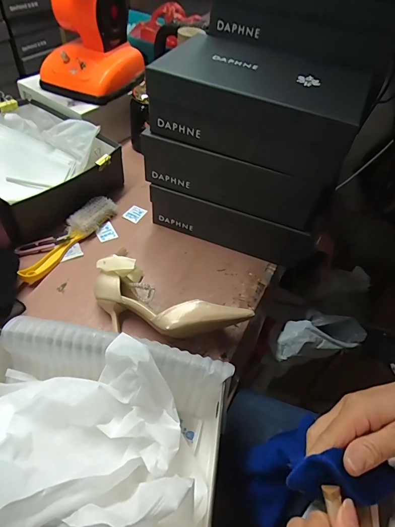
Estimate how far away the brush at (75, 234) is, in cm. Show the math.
Edges: (20, 279), (110, 200)
Actual size parallel to the image plane: about 22.2 cm
Size in pixels = sqrt((110 - 20)^2 + (279 - 200)^2) = 120 px
Focal length: about 340 px
Depth = focal length * actual size / size in pixels = 340 * 22.2 / 120 = 62.9 cm
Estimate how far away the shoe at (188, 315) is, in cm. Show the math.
Edges: (99, 260), (244, 321)
Actual size parallel to the image plane: about 24.1 cm
Size in pixels = sqrt((244 - 99)^2 + (321 - 260)^2) = 157 px
Depth = focal length * actual size / size in pixels = 340 * 24.1 / 157 = 52.2 cm
